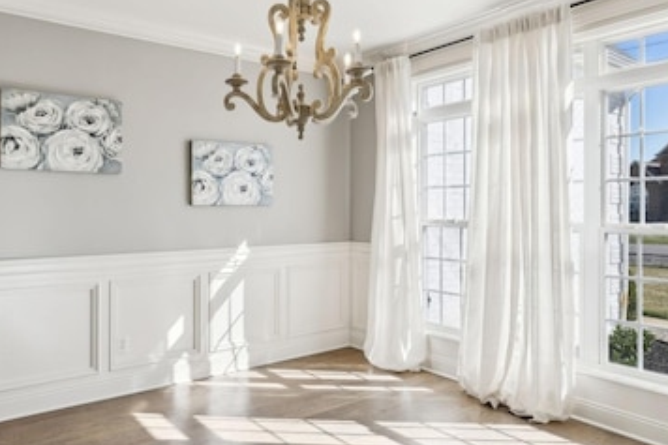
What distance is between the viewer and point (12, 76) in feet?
11.0

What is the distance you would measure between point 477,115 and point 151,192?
97.1 inches

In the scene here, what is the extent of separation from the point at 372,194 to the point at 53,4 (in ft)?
9.94

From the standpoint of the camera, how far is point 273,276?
15.7ft

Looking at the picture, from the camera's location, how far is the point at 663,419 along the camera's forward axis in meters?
3.36

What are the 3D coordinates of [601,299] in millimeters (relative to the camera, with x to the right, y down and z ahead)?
(1705, 492, 3751)

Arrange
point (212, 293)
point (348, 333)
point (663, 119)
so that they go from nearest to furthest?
point (663, 119) → point (212, 293) → point (348, 333)

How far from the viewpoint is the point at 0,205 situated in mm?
3326

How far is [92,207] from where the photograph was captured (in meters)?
3.72

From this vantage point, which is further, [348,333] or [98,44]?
[348,333]

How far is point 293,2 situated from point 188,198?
2.20 metres

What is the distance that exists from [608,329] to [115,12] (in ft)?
12.9

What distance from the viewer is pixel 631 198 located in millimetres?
3625

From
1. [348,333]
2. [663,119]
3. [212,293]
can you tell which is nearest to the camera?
[663,119]

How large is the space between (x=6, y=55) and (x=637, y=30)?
3933 mm

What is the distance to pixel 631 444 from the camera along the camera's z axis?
11.1 ft

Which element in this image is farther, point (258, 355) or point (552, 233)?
point (258, 355)

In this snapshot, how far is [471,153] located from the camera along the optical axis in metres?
4.24

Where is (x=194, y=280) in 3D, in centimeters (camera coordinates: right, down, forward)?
(-112, 46, 426)

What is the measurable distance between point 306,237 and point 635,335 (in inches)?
103

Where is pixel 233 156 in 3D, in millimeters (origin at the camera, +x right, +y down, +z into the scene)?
(-840, -542, 4447)

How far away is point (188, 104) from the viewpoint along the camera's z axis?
421 cm

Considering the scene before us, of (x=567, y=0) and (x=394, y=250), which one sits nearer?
(x=567, y=0)
